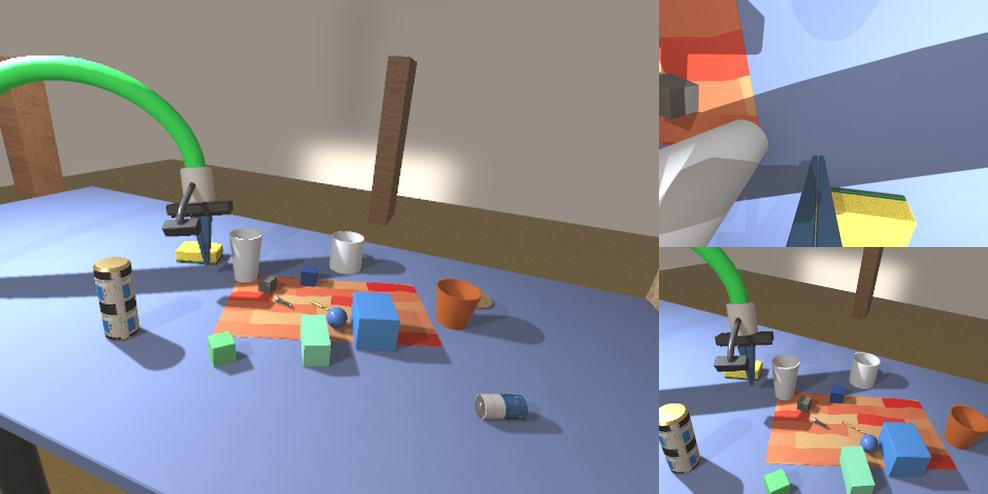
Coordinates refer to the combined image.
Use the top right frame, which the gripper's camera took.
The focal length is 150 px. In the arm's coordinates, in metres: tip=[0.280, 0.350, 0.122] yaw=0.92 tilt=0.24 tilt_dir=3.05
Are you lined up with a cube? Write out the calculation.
Cube: pixel (677, 96)
Going straight down, the gripper lands at: (822, 141)
Gap right in the picture ~ -0.127 m
Gap up in the picture ~ 0.048 m
Picture right, in the arm's axes = (cos(yaw), sin(yaw)) = (cos(0.92), sin(0.92)) = (0.606, 0.796)
Picture up, in the arm's axes = (-sin(yaw), cos(yaw)) = (-0.796, 0.606)
Move = gap right * picture right + gap up * picture up = -0.127 * (0.606, 0.796) + 0.048 * (-0.796, 0.606) = (-0.115, -0.072) m
Goal = tip + move = (0.280, 0.350) + (-0.115, -0.072) = (0.165, 0.278) m
Length of the move = sqrt((-0.115)**2 + (-0.072)**2) = 0.136 m
Lined up (within 0.02 m)? 0.136 >= 0.02, so no
